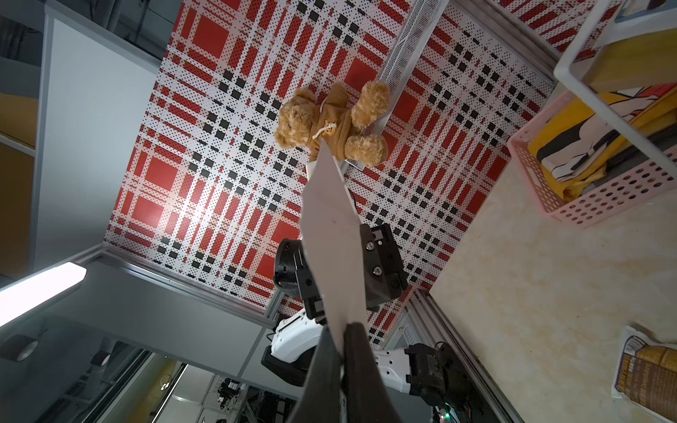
The image puts the basket at column 604, row 199 at a depth of 390mm.
The depth of pixel column 189, row 96 is 625mm.
The depth of pixel column 525, row 154 is 560mm.
distance from pixel column 189, row 96 to the basket at column 604, row 199 is roughly 906mm
The estimated depth of pixel column 127, row 148 from the camera is 686mm.
Going straight from pixel column 574, row 187 to pixel column 429, row 315 covers 463mm.
Comparing pixel column 574, row 187 with pixel column 203, row 225, the object at greater depth is pixel column 203, row 225.
Pixel column 429, row 315 is at a depth of 705mm.
